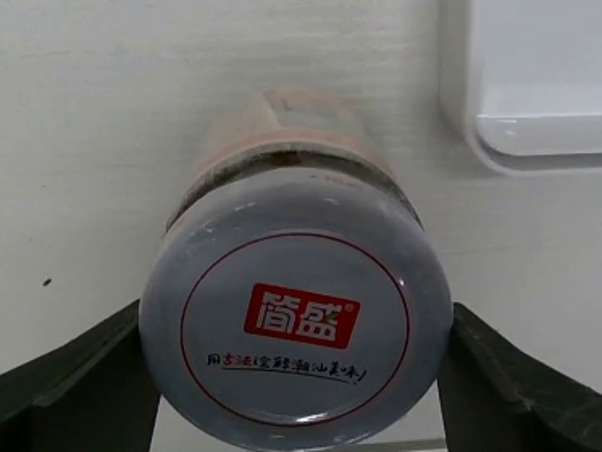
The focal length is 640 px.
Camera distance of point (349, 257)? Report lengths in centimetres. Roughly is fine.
11 centimetres
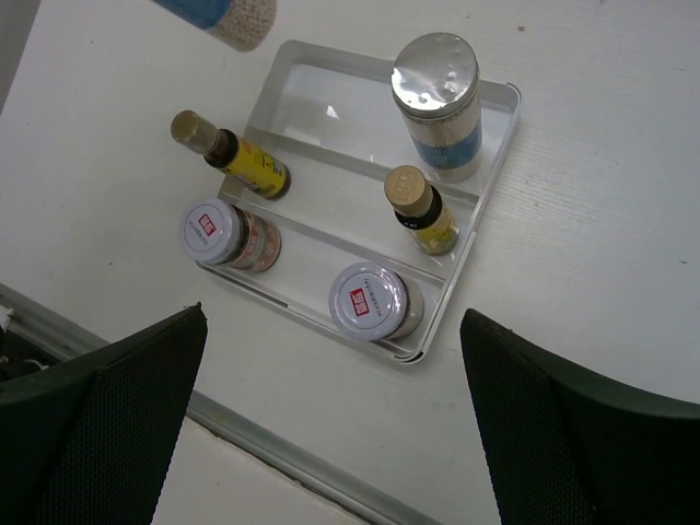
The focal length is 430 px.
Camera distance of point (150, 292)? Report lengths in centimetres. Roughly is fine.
53 centimetres
